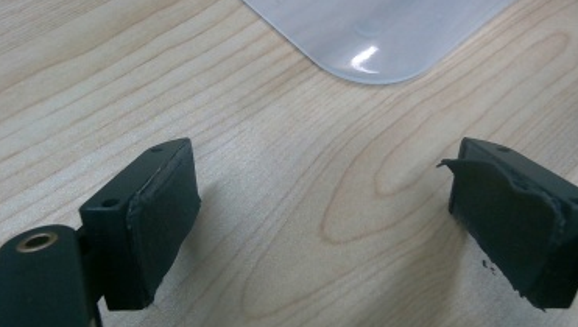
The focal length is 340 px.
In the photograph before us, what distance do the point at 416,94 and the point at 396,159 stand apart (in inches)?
1.11

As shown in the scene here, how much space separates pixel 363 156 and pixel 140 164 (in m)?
0.07

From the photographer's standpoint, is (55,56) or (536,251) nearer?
(536,251)

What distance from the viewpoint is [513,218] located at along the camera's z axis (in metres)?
0.07

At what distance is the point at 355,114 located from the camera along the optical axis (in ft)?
0.39

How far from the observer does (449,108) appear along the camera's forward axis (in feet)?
0.39

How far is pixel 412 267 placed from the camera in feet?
0.32

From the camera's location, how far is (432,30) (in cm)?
13.3

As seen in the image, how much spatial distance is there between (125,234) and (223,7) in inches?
4.31

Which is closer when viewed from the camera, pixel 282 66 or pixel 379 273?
pixel 379 273

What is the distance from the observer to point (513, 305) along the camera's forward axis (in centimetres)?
9.2

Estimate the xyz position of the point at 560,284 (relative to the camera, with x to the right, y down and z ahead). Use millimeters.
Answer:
(53, 23, 63)

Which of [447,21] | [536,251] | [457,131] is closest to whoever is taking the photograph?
[536,251]

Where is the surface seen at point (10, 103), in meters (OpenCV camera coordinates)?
(-0.098, -0.021, 0.122)

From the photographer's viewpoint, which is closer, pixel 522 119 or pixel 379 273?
pixel 379 273

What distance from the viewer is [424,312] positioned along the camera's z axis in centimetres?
9.1

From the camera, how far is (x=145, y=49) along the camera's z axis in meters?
0.13

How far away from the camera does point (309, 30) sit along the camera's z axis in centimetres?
13.4

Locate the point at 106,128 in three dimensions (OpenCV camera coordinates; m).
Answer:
(-0.062, -0.012, 0.118)

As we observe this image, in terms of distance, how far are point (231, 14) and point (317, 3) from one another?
0.04 metres

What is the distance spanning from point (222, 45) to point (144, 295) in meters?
0.10

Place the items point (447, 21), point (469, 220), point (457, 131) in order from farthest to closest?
point (447, 21), point (457, 131), point (469, 220)

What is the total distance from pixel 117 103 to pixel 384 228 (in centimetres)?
10.0
